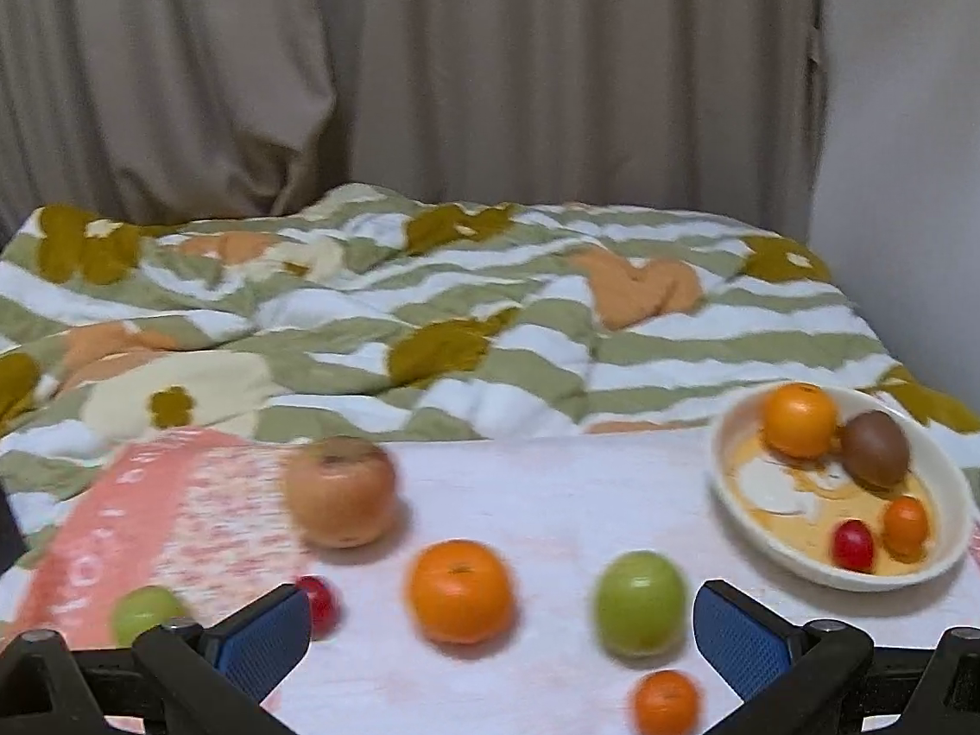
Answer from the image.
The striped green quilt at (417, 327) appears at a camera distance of 0.932 m.
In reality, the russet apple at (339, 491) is 0.068 m wide.
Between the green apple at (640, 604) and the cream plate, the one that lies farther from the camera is the cream plate.
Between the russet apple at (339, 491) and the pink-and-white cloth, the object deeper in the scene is the pink-and-white cloth.
